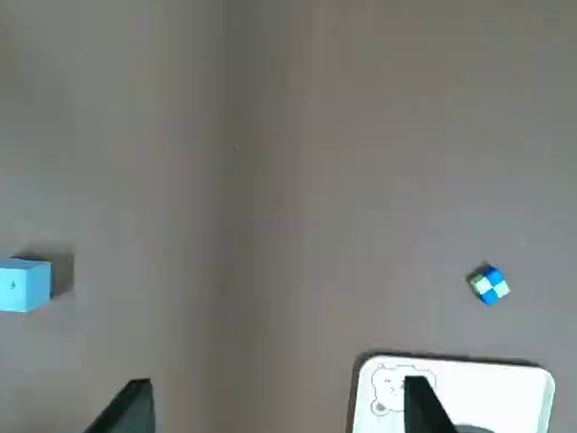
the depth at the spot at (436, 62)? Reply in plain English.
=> It's roughly 59.1 cm from the lens.
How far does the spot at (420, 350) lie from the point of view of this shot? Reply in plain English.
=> Estimated at 63.0 cm.
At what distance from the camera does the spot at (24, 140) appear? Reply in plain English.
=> Approximately 61.0 cm.
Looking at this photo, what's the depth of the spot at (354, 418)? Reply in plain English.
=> The spot at (354, 418) sits about 64.1 cm away.
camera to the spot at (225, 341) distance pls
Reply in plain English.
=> It's roughly 63.4 cm from the lens.
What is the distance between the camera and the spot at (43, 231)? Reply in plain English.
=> Roughly 62.2 cm from the viewpoint.
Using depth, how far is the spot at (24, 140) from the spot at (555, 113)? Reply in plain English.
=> They're about 75.2 cm apart.
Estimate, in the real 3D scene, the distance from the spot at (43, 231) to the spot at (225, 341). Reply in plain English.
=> About 30.7 cm apart.
